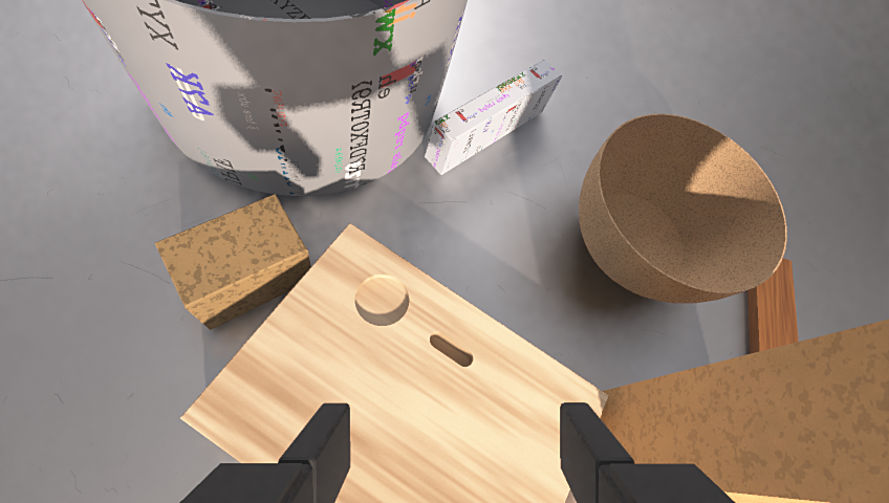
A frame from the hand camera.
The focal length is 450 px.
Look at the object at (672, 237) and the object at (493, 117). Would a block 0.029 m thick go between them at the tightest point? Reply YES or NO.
YES
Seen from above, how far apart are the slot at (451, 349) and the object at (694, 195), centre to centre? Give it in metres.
about 0.171 m
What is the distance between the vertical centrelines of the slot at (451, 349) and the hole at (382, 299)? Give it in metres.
about 0.043 m
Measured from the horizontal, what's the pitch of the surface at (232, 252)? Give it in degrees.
about 0°
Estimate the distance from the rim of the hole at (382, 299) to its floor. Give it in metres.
about 0.005 m
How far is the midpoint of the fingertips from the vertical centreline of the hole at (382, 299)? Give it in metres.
about 0.070 m
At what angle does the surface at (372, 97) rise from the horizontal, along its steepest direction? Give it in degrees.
about 89°
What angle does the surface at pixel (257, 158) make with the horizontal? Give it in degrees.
about 88°
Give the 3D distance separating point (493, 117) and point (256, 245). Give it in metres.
about 0.169 m
